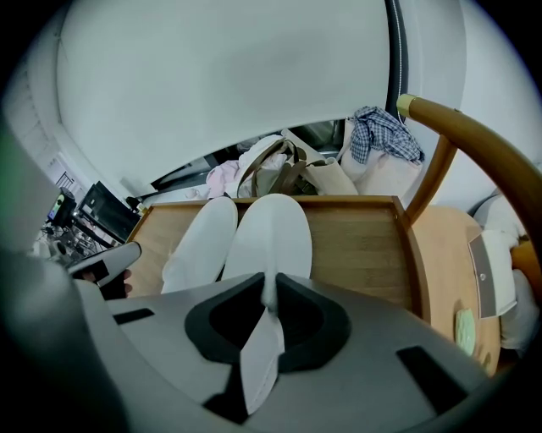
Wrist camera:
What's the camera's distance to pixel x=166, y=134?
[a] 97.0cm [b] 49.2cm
b
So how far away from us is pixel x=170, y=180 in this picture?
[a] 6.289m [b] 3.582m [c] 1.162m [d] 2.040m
c
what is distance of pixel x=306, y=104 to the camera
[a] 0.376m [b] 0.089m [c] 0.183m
a
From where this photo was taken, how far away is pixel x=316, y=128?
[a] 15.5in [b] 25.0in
b
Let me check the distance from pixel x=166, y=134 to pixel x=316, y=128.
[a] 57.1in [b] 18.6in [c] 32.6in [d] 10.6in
c
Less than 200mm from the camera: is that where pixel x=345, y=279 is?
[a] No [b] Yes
b
